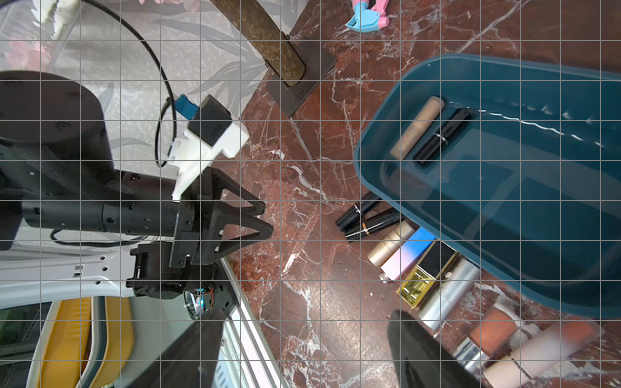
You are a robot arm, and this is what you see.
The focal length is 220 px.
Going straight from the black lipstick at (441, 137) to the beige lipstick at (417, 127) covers three centimetres.
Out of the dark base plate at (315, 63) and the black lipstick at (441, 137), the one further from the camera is the dark base plate.
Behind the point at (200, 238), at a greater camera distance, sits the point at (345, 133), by sixteen centimetres.
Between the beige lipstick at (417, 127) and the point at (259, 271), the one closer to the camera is the beige lipstick at (417, 127).
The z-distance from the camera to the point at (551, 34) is twenty-five centimetres.
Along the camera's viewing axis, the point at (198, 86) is fifty-seven centimetres out.
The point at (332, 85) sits forty-two centimetres from the camera.
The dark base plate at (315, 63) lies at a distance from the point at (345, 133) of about nineteen centimetres.
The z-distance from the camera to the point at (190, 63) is fifty-four centimetres.
